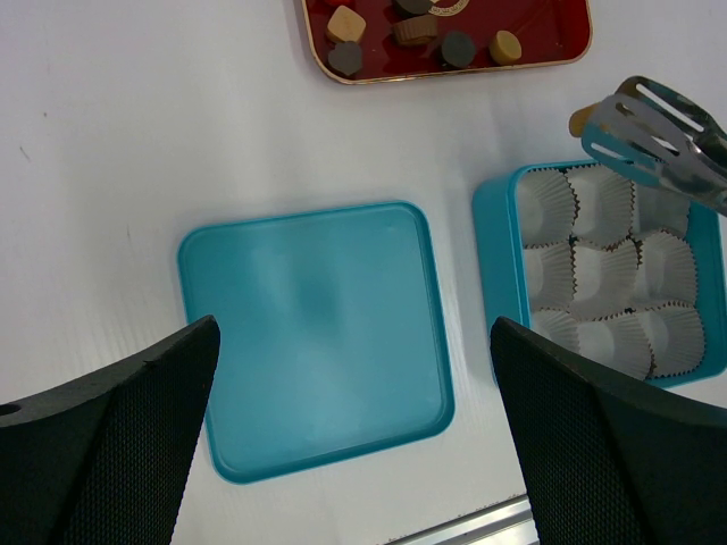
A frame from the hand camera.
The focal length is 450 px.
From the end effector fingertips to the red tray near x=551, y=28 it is 36.5 centimeters.
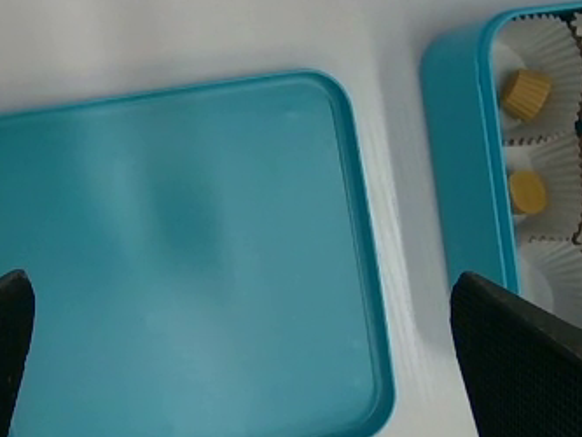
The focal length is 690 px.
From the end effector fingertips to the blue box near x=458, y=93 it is 20.8 centimeters.
